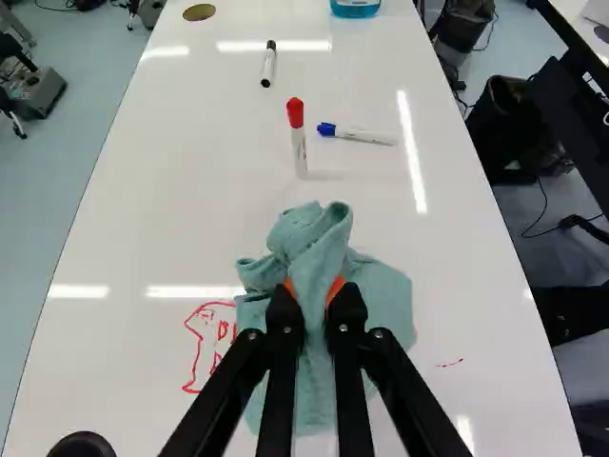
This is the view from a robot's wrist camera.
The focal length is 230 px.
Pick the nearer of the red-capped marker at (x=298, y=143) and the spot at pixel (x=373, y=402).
the spot at pixel (x=373, y=402)
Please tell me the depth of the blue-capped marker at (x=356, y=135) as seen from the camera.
35.7cm
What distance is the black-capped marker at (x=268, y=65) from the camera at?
41.5cm
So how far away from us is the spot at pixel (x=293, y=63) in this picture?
43.8cm
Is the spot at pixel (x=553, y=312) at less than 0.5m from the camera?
no
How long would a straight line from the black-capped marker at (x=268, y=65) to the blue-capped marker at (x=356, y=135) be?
22.5cm
